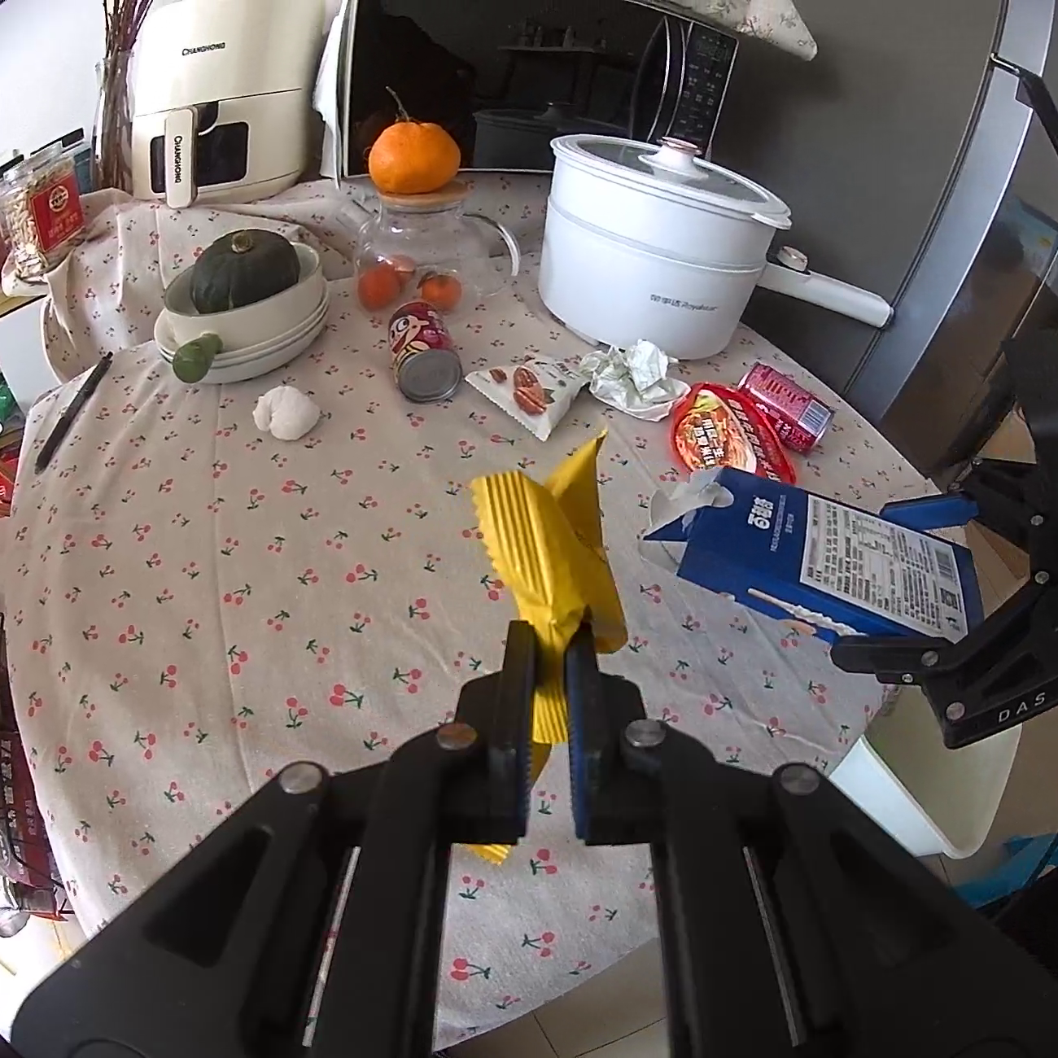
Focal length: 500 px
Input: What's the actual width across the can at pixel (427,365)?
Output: About 1.9 inches across.
